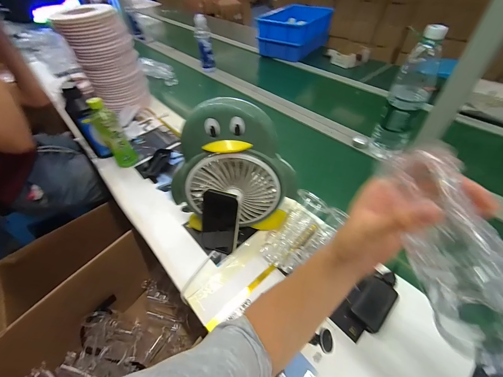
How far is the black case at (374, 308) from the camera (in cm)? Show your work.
Opposite edges: (388, 282), (363, 326)
Physical size ≈ 9.2 cm
Size in pixels = √((388 − 363)² + (326 − 282)²) = 51 px
Focal length ≈ 240 px
Distance from the camera = focal length × physical size ÷ size in pixels = 240 × 9.2 ÷ 51 = 43.3 cm
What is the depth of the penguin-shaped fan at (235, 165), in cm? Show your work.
Opposite edges: (239, 98), (239, 226)
Physical size ≈ 25.7 cm
Size in pixels = 226 − 98 = 128 px
Distance from the camera = focal length × physical size ÷ size in pixels = 240 × 25.7 ÷ 128 = 48.2 cm
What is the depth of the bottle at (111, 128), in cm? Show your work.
Opposite edges: (89, 98), (133, 165)
Physical size ≈ 22.7 cm
Size in pixels = √((133 − 89)² + (165 − 98)²) = 80 px
Distance from the camera = focal length × physical size ÷ size in pixels = 240 × 22.7 ÷ 80 = 68.1 cm
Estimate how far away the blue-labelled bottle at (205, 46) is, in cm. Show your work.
Opposite edges: (199, 13), (208, 71)
Physical size ≈ 28.3 cm
Size in pixels = √((208 − 199)² + (71 − 13)²) = 59 px
Distance from the camera = focal length × physical size ÷ size in pixels = 240 × 28.3 ÷ 59 = 115.1 cm
